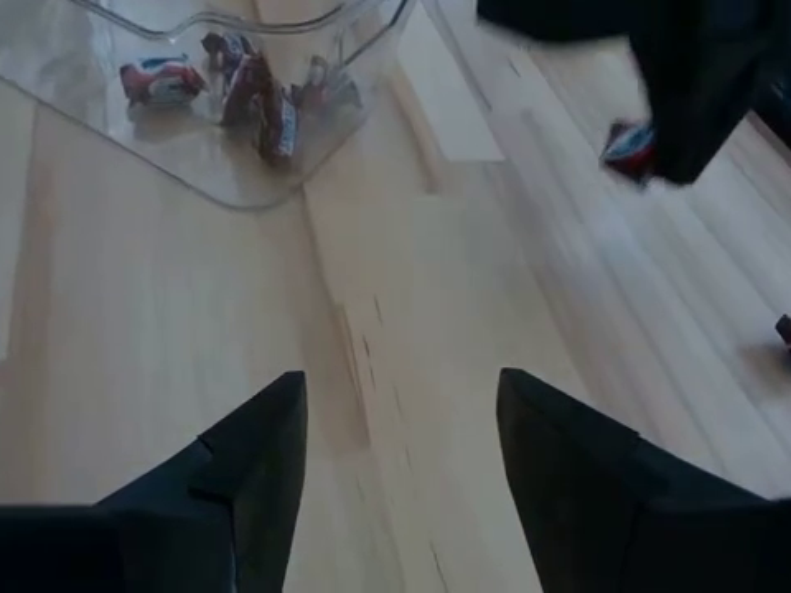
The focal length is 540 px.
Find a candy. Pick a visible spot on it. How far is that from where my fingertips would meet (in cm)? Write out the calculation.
Where the fingertips would meet: pixel (391, 392), depth ≈ 10.9 cm
Candy: pixel (163, 83), depth ≈ 29.3 cm
Forward = object depth - fingertip depth = 29.3 - 10.9 = 18.4 cm
Right of the fingertips ≈ -10.7 cm
Down from the fingertips ≈ -13.8 cm
Distance = √(forward² + right² + down²) = √(18.4² + (-10.7)² + (-13.8)²) = 25.4 cm
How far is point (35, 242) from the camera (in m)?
0.244
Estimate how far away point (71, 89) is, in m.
0.304
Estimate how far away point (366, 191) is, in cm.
30.0
